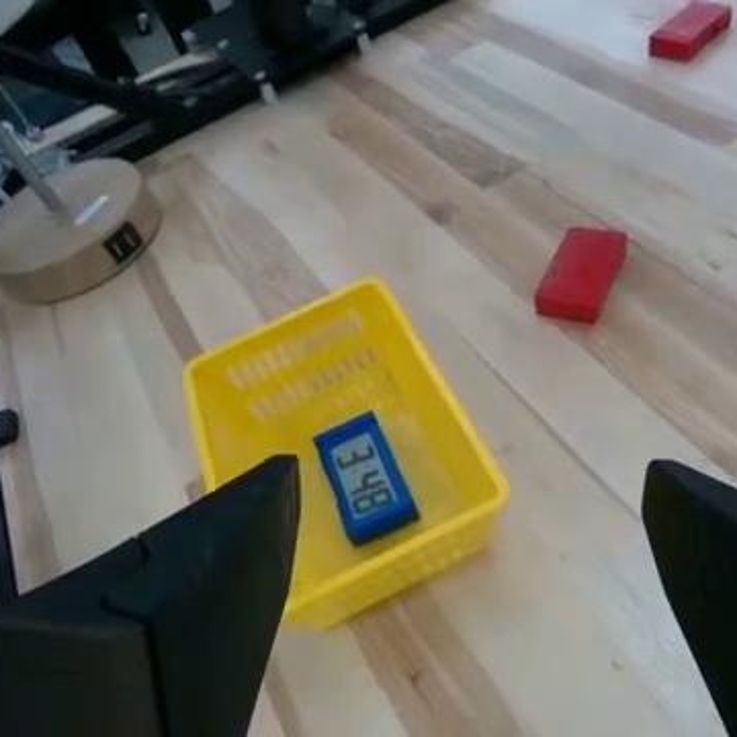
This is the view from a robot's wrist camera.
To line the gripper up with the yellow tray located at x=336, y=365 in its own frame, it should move 52 mm to the left and 69 mm down.
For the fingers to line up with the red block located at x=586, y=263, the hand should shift 89 mm to the right.
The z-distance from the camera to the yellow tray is 365 mm.
